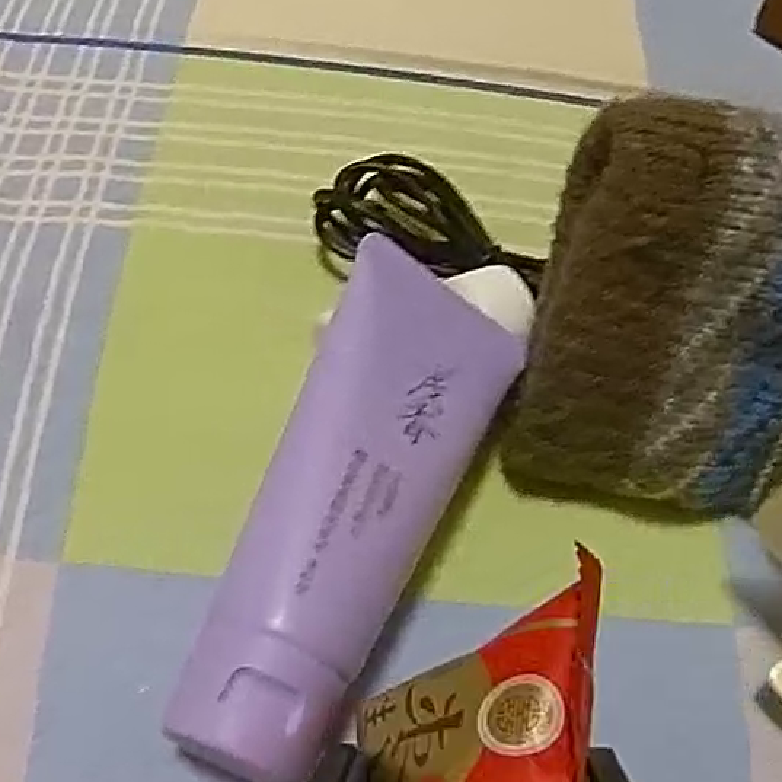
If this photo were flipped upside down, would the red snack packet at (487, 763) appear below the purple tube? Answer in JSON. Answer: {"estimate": "no"}
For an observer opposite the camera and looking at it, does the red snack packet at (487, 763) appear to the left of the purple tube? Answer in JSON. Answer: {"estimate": "yes"}
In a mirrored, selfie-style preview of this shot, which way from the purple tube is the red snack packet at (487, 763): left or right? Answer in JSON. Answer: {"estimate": "left"}
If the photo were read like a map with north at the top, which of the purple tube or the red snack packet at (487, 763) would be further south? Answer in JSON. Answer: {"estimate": "the red snack packet"}
